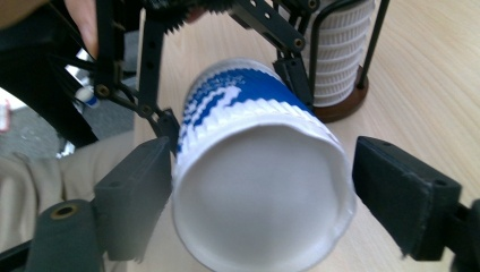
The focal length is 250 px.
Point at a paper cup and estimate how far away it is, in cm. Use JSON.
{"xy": [264, 195], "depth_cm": 8.7}
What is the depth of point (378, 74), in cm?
29.0
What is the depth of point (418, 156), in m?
0.23
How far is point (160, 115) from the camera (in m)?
0.13
